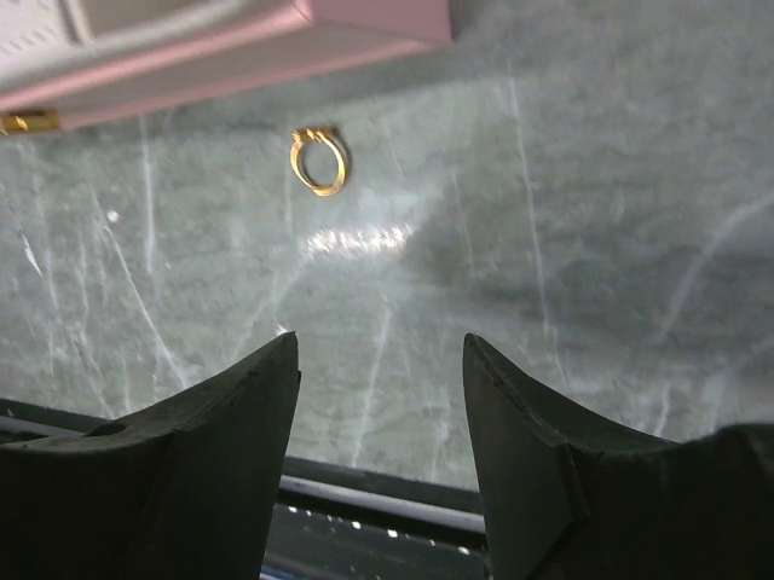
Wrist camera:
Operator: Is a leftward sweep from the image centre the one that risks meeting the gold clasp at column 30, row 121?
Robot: Yes.
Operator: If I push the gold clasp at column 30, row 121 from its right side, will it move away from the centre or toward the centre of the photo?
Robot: Away from the centre.
